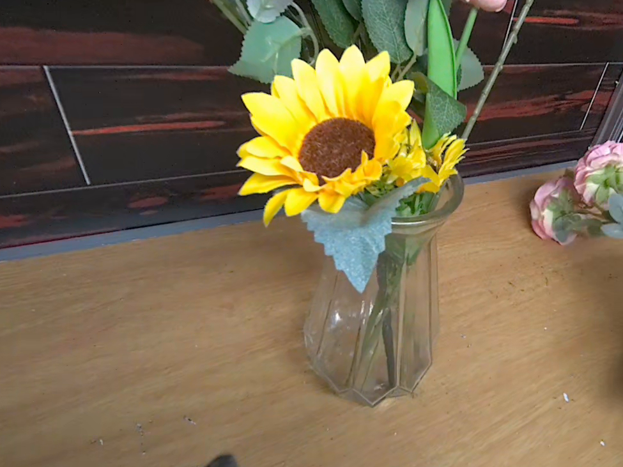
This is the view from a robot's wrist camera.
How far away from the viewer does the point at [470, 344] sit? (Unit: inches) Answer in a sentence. The distance from the camera to the point at [470, 344] is 15.3 inches.
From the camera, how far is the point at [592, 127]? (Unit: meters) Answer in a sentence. The estimated depth of the point at [592, 127] from the camera is 0.630 meters.
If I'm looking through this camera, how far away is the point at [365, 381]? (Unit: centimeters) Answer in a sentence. From where the picture was taken, the point at [365, 381] is about 32.4 centimeters away.
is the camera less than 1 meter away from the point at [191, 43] yes
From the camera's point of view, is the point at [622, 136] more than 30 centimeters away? yes
